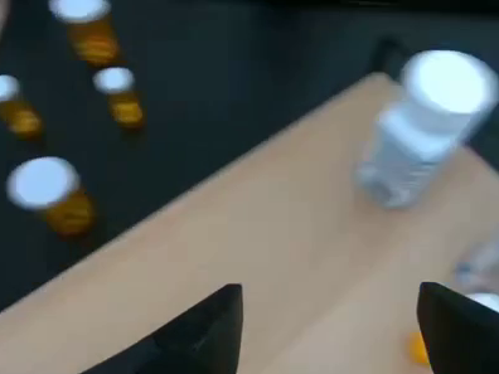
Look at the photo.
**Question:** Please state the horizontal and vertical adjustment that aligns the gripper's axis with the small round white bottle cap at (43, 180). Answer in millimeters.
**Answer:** left by 210 mm, down by 23 mm

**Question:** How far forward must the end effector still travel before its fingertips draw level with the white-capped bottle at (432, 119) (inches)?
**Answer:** about 3.8 in

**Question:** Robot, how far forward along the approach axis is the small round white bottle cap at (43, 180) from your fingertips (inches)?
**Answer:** about 8.8 in

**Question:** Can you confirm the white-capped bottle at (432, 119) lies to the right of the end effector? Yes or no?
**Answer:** yes

